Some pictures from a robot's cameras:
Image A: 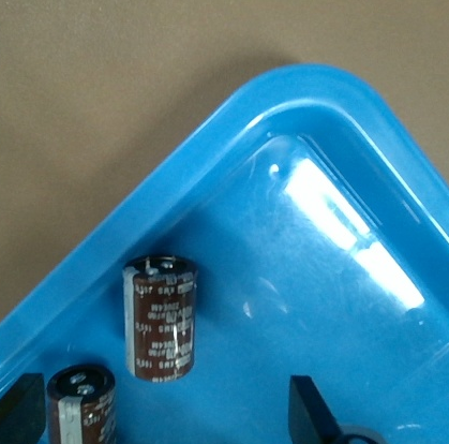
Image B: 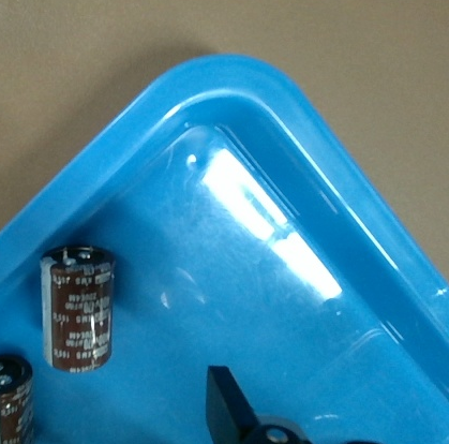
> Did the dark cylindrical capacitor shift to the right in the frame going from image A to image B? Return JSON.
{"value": "no"}
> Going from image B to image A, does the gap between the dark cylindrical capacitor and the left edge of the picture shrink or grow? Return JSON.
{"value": "grow"}
